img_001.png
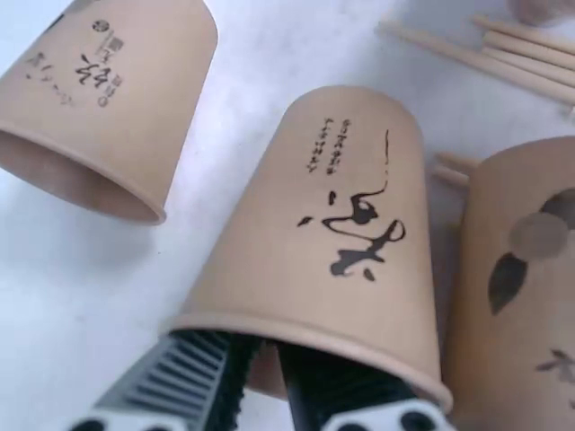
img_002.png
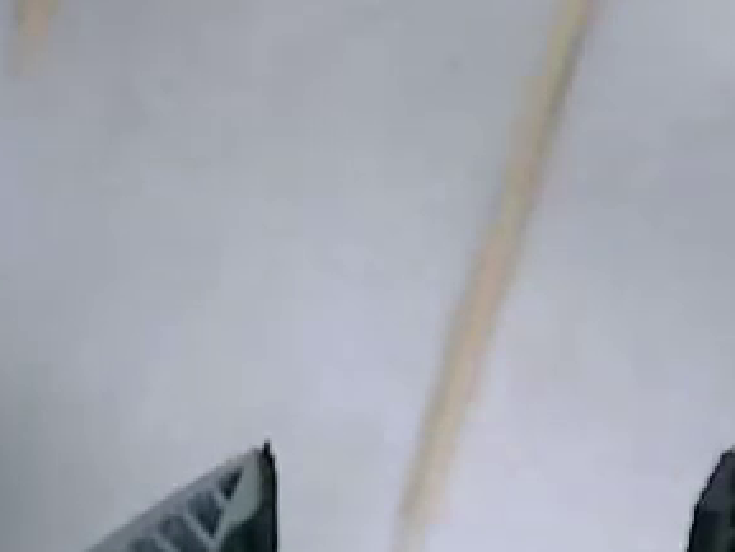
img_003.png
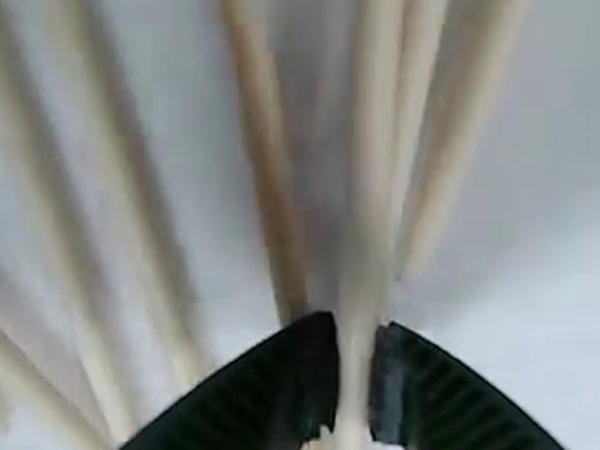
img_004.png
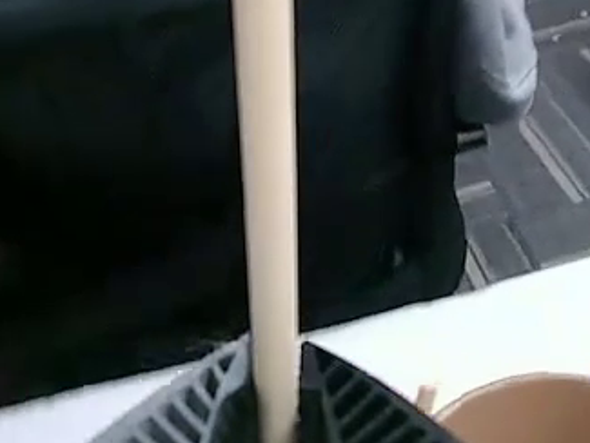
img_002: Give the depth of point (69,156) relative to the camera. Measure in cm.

Point (69,156) sits 23.7cm from the camera.

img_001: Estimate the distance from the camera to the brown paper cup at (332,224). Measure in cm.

Along the camera's viewing axis, the brown paper cup at (332,224) is 9.9cm out.

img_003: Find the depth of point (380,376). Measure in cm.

Measured from the camera, point (380,376) is 12.2cm away.

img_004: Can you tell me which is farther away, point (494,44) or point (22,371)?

Of point (494,44) and point (22,371), the one sitting further away is point (22,371).

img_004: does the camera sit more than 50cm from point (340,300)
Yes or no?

yes

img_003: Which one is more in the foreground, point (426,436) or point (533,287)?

Of point (426,436) and point (533,287), the lower depth value goes to point (426,436).

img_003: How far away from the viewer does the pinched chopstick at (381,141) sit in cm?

The camera sees the pinched chopstick at (381,141) at a depth of 11.5cm.

